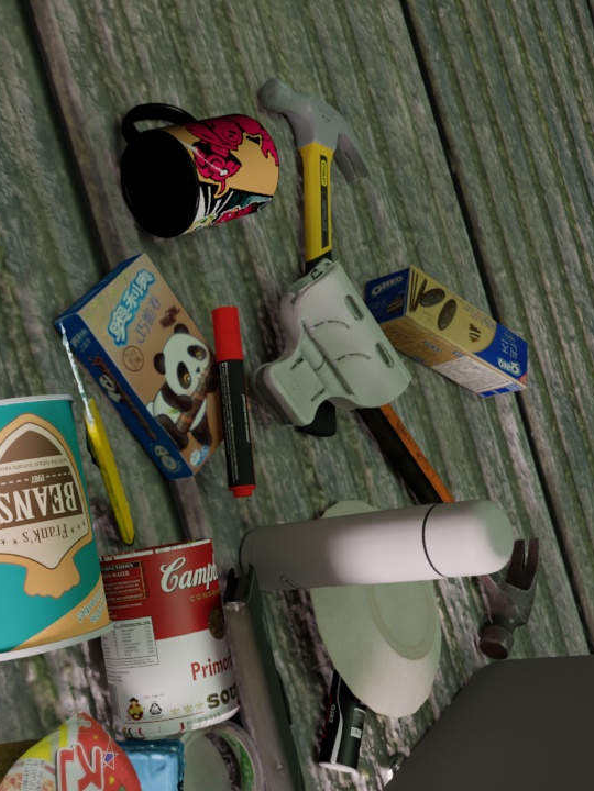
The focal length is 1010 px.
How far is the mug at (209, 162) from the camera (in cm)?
79.9
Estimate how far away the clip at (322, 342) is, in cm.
84.1
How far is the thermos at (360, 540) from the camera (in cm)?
74.1
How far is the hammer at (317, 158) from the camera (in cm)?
92.0
